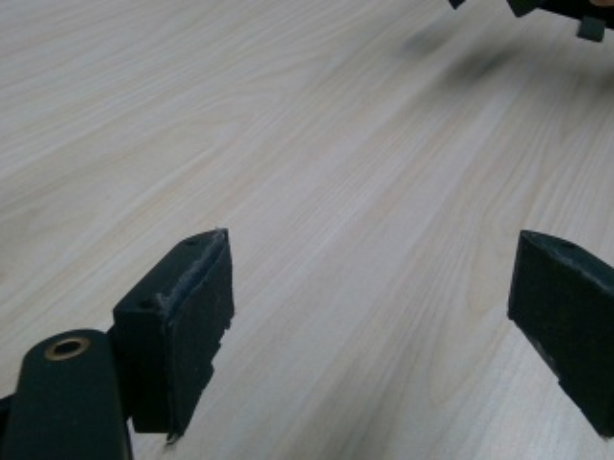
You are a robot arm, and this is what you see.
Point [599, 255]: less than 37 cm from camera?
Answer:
yep
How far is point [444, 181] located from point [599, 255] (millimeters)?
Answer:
roughly 82 mm
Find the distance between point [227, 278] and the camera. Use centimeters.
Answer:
roughly 9.7 cm
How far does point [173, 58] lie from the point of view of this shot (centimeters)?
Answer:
roughly 29.6 cm
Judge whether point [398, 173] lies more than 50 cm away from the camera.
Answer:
nope
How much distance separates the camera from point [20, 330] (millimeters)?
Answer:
roughly 163 mm
